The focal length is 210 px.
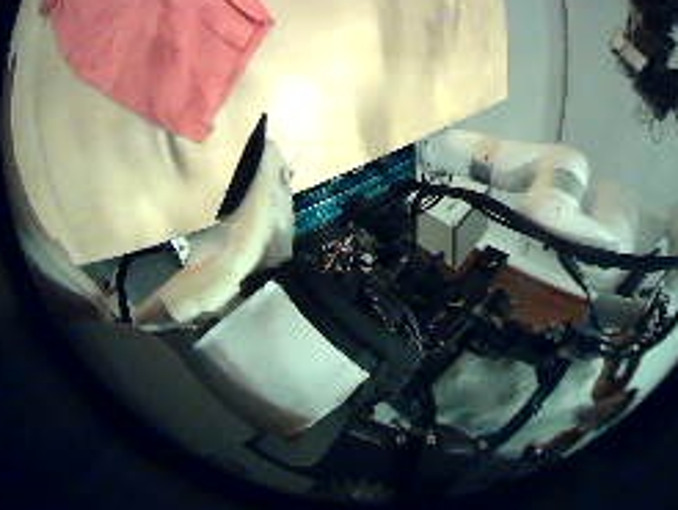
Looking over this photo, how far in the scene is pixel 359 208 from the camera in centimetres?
39.8

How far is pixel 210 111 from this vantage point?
15.7 centimetres

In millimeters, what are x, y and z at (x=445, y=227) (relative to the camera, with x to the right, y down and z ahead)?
(571, -108, 1106)

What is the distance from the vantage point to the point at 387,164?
0.367 m

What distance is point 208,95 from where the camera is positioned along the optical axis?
14.4cm

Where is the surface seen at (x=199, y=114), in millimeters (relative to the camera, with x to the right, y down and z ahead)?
(-142, -107, 154)

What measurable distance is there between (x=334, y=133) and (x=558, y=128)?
1138 millimetres

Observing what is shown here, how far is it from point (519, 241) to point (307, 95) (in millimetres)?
1722

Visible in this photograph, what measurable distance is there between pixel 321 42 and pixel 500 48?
54.5 cm

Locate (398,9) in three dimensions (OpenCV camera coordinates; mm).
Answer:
(71, -314, 134)

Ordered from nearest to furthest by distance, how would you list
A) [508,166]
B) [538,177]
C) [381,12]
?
[381,12]
[538,177]
[508,166]

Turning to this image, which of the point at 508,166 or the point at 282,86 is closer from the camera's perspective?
the point at 282,86

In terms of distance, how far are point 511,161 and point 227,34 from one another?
420 mm

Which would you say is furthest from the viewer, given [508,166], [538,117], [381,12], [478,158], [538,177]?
[538,117]

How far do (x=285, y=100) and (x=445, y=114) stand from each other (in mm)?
309

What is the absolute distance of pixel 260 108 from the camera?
7.15 inches

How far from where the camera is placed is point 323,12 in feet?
0.394

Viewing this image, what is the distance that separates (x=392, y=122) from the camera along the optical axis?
10.30 inches

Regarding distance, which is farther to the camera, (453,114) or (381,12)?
(453,114)

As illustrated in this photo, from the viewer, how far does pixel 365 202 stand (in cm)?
40.2

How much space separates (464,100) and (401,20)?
0.807ft

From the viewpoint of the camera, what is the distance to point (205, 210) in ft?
0.778

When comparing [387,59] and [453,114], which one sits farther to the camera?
[453,114]
